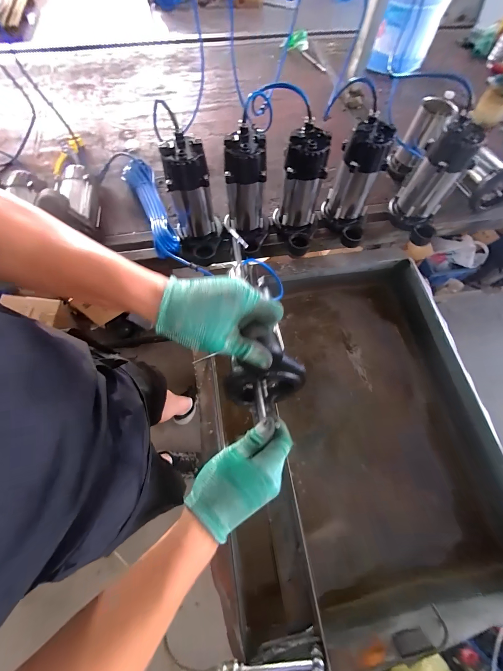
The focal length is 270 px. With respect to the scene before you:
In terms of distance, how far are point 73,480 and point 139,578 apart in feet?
0.365

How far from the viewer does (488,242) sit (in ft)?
4.679

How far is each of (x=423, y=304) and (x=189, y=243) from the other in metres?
0.612

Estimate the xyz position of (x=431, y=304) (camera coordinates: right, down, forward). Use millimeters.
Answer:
(438, -75, 663)

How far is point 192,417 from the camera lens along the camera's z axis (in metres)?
1.282

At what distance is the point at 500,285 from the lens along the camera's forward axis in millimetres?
1465

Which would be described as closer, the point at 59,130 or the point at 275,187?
the point at 275,187

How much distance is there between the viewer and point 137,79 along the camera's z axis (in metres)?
1.016

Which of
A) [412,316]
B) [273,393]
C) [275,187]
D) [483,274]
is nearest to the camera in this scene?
[273,393]

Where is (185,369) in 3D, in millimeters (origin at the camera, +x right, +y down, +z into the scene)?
(-308, 159, 1272)

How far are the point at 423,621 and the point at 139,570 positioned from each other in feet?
1.598

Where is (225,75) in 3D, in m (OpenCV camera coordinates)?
(-0.099, -0.988, 1.035)

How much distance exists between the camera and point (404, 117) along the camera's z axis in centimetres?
100.0

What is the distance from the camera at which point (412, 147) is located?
76.0cm

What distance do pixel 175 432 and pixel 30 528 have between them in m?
1.098

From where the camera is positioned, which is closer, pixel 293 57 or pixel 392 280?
pixel 392 280

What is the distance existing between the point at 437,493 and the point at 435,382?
0.257 m

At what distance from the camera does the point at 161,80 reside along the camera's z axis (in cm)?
102.1

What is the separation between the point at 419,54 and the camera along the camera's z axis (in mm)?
1000

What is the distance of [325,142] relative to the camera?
0.538 m

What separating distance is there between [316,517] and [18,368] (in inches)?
23.57

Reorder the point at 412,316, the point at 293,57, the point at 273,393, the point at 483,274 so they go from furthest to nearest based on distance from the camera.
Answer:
the point at 483,274, the point at 293,57, the point at 412,316, the point at 273,393

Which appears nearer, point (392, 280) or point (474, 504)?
point (474, 504)
